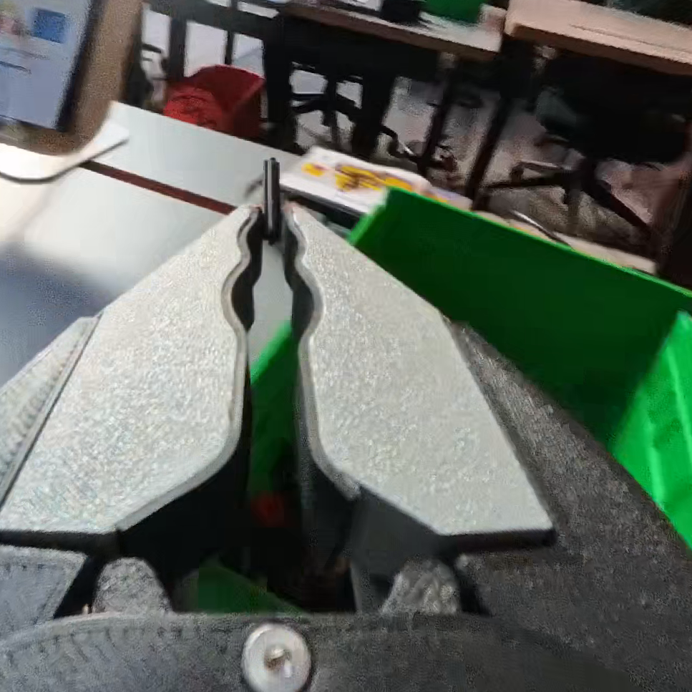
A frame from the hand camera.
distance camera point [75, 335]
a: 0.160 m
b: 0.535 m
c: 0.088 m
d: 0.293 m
c
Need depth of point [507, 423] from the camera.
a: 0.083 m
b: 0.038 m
a
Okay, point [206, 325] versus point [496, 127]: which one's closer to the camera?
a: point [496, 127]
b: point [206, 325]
b
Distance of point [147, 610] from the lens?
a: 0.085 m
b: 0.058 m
b
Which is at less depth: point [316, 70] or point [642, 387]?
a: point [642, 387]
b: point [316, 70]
a
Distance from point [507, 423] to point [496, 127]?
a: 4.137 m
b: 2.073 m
b
